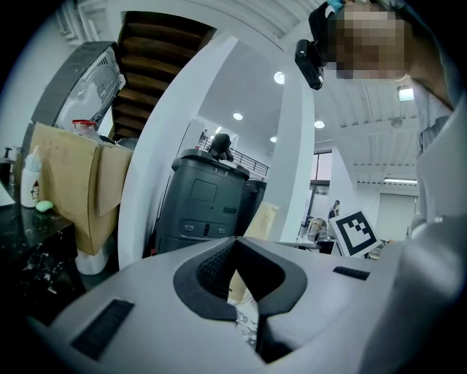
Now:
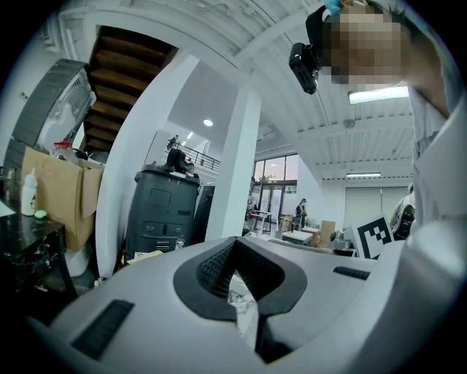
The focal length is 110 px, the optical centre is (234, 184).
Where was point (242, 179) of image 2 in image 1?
[304, 174]
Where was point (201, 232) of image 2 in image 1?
[239, 232]
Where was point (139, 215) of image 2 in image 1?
[176, 211]
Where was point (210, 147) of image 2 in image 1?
[238, 142]
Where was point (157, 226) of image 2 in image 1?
[198, 225]
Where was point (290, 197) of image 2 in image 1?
[321, 199]
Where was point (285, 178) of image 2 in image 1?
[317, 178]
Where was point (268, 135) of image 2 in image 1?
hidden
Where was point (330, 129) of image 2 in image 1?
[374, 127]
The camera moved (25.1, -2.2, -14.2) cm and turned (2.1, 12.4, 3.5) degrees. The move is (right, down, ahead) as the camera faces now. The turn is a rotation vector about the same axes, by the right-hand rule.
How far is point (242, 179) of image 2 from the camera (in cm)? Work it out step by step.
Match in image 1: (304, 174)
Lens distortion: too large to triangulate
Depth by eye: about 91.2 cm
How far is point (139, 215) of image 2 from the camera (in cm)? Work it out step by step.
Match in image 1: (176, 211)
Lens distortion: too large to triangulate
Depth by eye: about 67.2 cm
